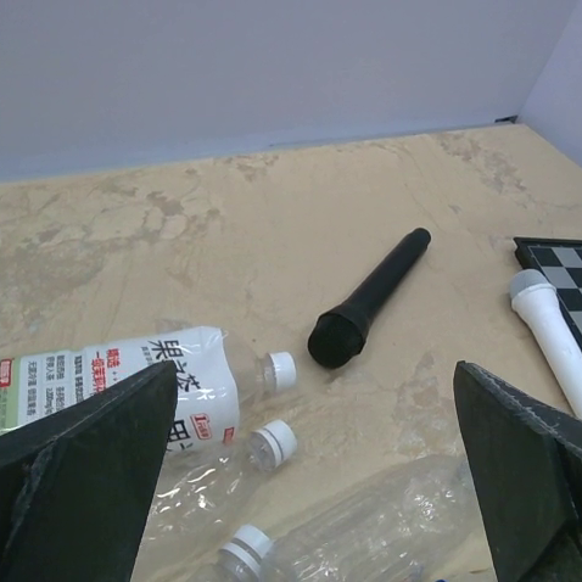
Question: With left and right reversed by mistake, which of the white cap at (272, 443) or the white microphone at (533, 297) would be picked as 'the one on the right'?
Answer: The white cap

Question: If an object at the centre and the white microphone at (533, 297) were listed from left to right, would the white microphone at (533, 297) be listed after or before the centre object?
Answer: After

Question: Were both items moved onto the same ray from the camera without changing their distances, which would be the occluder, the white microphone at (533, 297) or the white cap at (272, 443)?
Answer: The white cap

